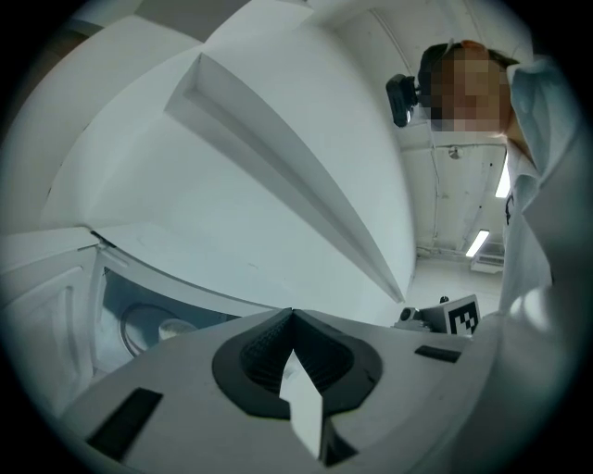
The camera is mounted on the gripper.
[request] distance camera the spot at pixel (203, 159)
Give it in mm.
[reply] I'd estimate 364 mm.
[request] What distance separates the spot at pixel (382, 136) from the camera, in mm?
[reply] 927 mm.
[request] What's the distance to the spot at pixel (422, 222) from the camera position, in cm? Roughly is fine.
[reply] It's about 232 cm away.
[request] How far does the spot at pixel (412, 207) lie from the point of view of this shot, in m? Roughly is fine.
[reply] The depth is 2.06 m.
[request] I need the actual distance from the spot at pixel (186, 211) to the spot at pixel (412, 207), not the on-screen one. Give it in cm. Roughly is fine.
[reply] Roughly 301 cm in a straight line.
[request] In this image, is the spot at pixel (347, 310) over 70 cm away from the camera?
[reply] Yes.
